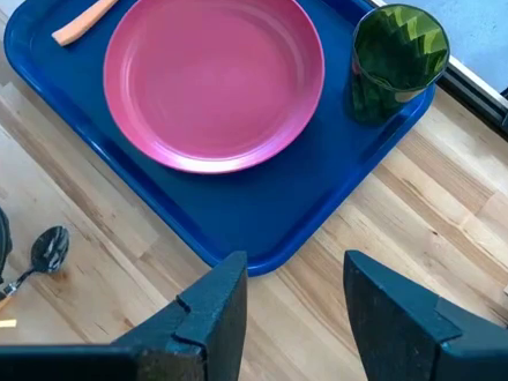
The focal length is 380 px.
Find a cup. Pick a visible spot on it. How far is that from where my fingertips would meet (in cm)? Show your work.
Where the fingertips would meet: at (301, 266), depth ≈ 10.9 cm
Cup: at (400, 38), depth ≈ 37.2 cm
Forward = object depth − fingertip depth = 37.2 − 10.9 = 26.3 cm
Right of the fingertips ≈ 12.4 cm
Down from the fingertips ≈ -18.1 cm
Straight-line distance = √(forward² + right² + down²) = √(26.3² + 12.4² + (-18.1)²) = 34.2 cm
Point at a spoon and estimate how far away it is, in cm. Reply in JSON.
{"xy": [51, 245], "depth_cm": 41.0}
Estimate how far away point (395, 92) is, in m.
0.349
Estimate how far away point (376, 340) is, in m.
0.083
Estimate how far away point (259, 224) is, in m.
0.430
